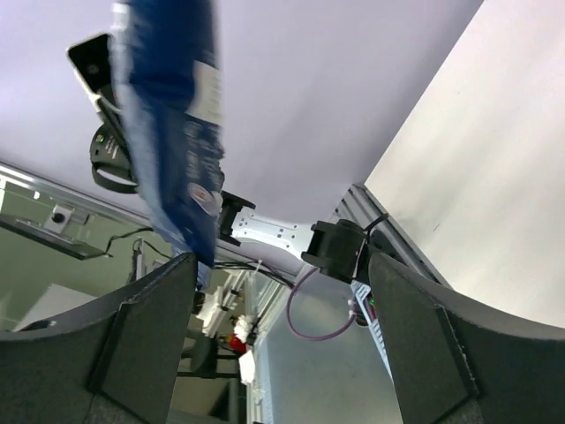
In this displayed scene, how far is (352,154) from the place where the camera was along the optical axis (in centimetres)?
80.2

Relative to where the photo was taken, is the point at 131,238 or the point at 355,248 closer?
the point at 355,248

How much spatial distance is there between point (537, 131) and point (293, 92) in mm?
449

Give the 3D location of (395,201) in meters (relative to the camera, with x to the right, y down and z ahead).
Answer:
(0.206, -0.026, 0.651)

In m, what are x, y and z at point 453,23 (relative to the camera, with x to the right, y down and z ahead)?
(0.342, -0.393, 0.698)

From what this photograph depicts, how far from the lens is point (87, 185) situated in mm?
765

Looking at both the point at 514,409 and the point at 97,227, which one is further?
the point at 97,227

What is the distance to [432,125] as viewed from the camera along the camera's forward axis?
63.9 cm

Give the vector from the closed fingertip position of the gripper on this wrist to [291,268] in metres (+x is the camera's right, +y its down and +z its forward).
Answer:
(0.017, 0.121, 0.781)

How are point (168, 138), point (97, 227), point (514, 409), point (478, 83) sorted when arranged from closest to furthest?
point (514, 409)
point (168, 138)
point (478, 83)
point (97, 227)

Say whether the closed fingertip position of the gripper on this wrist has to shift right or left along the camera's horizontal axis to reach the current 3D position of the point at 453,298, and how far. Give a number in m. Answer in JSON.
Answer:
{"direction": "right", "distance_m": 0.047}

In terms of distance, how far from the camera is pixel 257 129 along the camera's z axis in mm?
752

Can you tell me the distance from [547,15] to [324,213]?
54.4 cm

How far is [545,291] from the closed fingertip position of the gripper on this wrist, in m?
0.332

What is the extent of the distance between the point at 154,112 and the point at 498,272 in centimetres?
41.6

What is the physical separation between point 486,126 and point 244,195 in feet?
1.673

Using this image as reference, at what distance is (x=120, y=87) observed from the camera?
0.414 ft

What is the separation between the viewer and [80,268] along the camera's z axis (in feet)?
8.616

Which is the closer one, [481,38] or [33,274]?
[481,38]

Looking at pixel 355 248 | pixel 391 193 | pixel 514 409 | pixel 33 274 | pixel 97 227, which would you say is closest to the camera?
pixel 514 409

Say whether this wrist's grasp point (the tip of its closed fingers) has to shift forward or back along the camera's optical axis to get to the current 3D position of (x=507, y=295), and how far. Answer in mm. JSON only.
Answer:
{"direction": "forward", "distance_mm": 230}

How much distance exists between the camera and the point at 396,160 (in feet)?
2.309

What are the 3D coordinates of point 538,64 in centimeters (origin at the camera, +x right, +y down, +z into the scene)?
(34.6, -20.7, 46.9)

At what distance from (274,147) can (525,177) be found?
0.490m

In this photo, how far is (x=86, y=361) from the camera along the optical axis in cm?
6.8

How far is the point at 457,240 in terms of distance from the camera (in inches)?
18.65

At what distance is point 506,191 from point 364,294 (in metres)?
0.288
